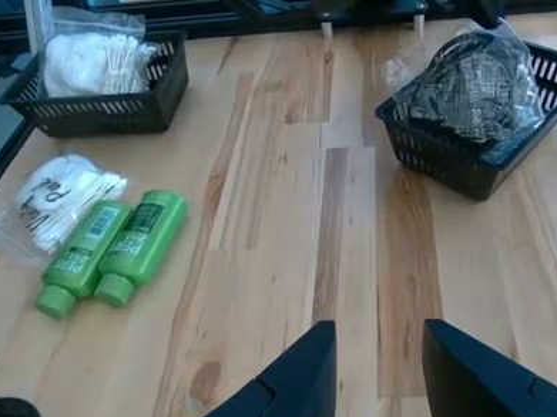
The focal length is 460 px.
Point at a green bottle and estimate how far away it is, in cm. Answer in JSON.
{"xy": [138, 249], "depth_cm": 33.5}
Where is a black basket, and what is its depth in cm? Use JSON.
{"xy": [433, 155], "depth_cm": 35.1}
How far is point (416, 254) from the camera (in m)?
0.338
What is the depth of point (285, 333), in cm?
30.9
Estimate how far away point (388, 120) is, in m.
0.354
